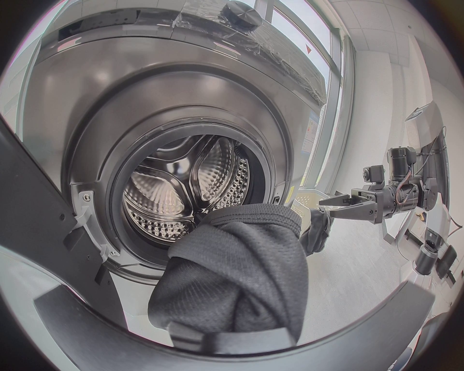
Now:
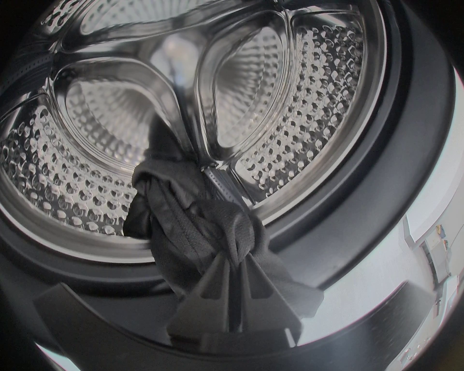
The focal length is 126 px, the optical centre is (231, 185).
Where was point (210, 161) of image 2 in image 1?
[198, 209]
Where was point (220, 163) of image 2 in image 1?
[203, 209]
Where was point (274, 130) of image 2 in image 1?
[230, 188]
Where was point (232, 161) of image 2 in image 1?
[209, 207]
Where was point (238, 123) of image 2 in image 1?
[211, 187]
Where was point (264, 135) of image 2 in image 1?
[225, 192]
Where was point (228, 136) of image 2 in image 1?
[206, 195]
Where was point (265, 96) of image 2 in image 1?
[224, 171]
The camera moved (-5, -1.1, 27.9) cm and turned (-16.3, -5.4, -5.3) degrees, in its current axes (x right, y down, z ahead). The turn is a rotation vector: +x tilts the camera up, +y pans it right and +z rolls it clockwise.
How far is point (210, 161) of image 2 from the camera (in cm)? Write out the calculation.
Match in image 1: (198, 209)
Lens distortion: small
With the camera's turn undone = (198, 209) rotated by (16.3, 5.4, 5.3) degrees = (210, 170)
Parallax in y = 170 - 161 = 9 px, too small to triangulate
Depth by eye ≈ 29.9 cm
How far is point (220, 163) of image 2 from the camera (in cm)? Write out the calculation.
Match in image 1: (203, 209)
Lens distortion: small
With the camera's turn undone = (203, 209) rotated by (16.3, 5.4, 5.3) degrees = (215, 171)
Parallax in y = 171 - 163 = 8 px, too small to triangulate
Depth by eye ≈ 31.7 cm
